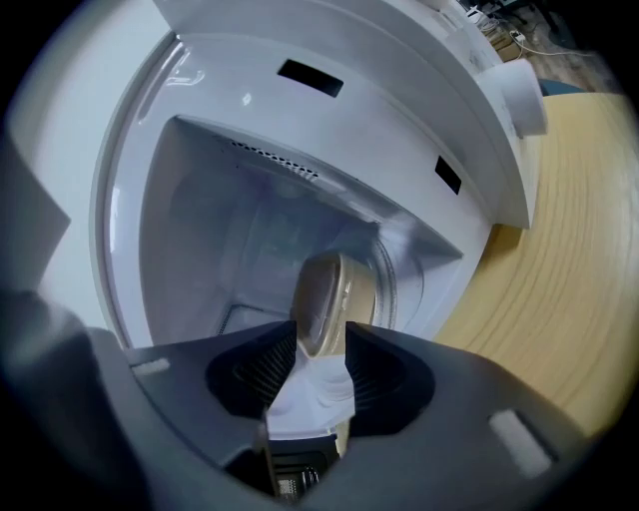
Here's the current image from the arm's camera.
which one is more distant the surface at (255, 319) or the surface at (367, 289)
The surface at (255, 319)
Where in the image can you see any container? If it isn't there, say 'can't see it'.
(334, 292)
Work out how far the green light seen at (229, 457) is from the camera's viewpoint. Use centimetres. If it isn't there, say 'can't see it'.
can't see it
